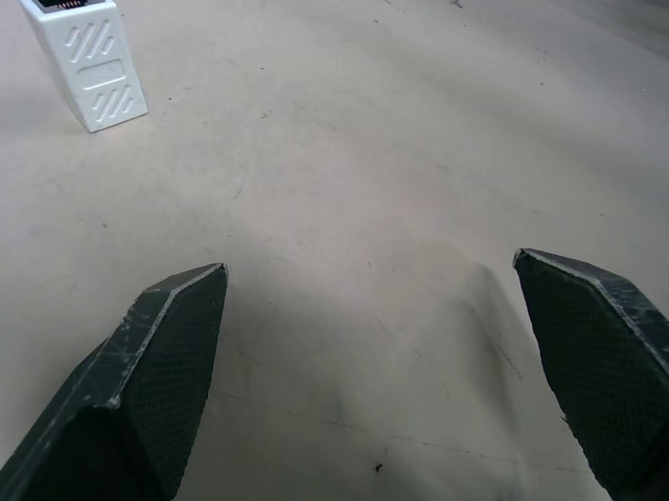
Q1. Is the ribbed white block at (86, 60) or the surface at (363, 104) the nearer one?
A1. ribbed white block at (86, 60)

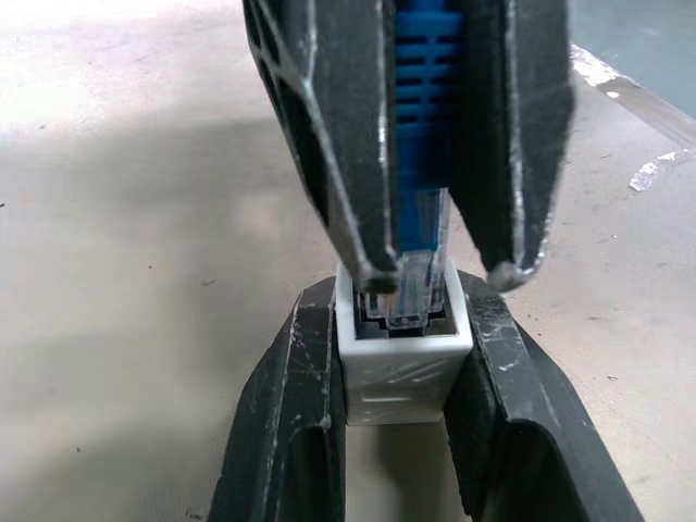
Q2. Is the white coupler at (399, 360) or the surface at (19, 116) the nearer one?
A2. white coupler at (399, 360)

